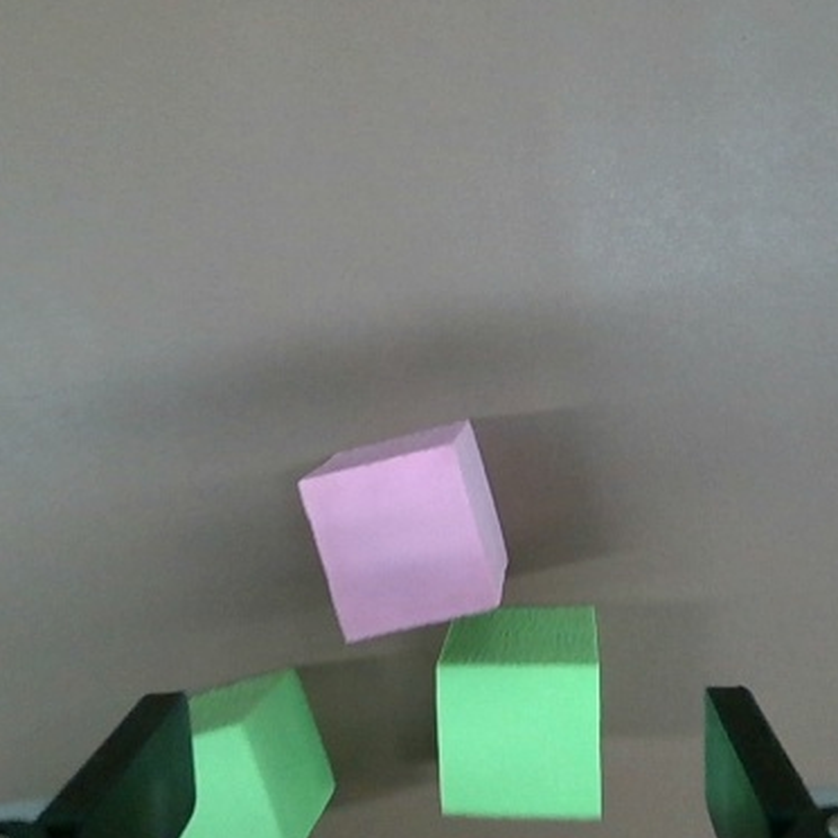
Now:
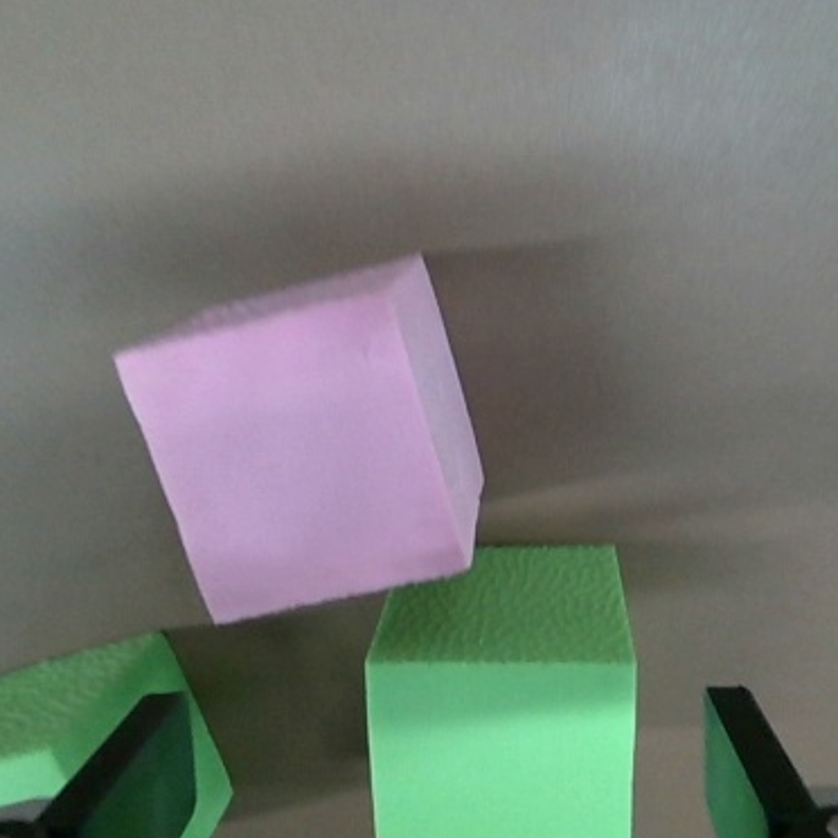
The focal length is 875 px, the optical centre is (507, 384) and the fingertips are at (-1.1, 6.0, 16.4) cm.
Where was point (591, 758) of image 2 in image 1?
[573, 729]
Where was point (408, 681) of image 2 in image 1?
[462, 679]
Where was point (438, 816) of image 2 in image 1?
[480, 770]
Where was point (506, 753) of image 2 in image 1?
[521, 727]
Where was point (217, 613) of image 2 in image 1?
[349, 635]
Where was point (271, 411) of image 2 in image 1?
[385, 512]
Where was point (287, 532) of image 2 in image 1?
[392, 585]
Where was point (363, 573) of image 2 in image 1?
[436, 609]
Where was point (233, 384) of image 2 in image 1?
[363, 497]
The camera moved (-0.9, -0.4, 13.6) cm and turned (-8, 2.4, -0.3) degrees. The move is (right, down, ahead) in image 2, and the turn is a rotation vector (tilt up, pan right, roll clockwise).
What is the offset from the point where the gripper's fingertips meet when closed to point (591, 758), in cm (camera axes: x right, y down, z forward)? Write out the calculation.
In image 1: (573, 729)
Lens distortion: small
With the camera's turn undone = (573, 729) rotated by (8, -2.4, 0.3) degrees = (533, 594)
Disparity in y = 594 − 758 = -164 px
Pixels from centre = 594 − 384 = 210 px
Depth = (focal length × move down − pixels from centre × move ahead) / disparity = (875 × (-0.4) − 210 × 13.6) / (-164) = (-350 − 2856) / (-164) = -3206 / (-164) = 19.5 cm
Right of the camera = (x − centre x) × depth / focal length = (591 − 507) × 19.5 / 875 = 1.9 cm
Down from the camera = (y − centre y) × depth / focal length = (758 − 384) × 19.5 / 875 = 8.3 cm
From the fingertips = (right, down, depth) − fingertips = (1.9, 8.3, 19.5) − (-1.1, 6.0, 16.4) = (3.0, 2.3, 3.1) cm
If I closed now, would that point be between the fingertips? no
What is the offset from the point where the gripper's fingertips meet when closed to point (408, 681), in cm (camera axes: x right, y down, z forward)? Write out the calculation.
In image 1: (462, 679)
Lens distortion: small
With the camera's turn undone = (462, 679) rotated by (8, -2.4, 0.3) degrees = (426, 549)
Disparity in y = 549 − 681 = -132 px
Pixels from centre = 549 − 384 = 165 px
Depth = (focal length × move down − pixels from centre × move ahead) / disparity = (875 × (-0.4) − 165 × 13.6) / (-132) = (-350 − 2244) / (-132) = -2594 / (-132) = 19.7 cm
Right of the camera = (x − centre x) × depth / focal length = (408 − 507) × 19.7 / 875 = -2.2 cm
Down from the camera = (y − centre y) × depth / focal length = (681 − 384) × 19.7 / 875 = 6.7 cm
From the fingertips = (right, down, depth) − fingertips = (-2.2, 6.7, 19.7) − (-1.1, 6.0, 16.4) = (-1.1, 0.7, 3.3) cm
If I closed now, would that point be between the fingertips? no
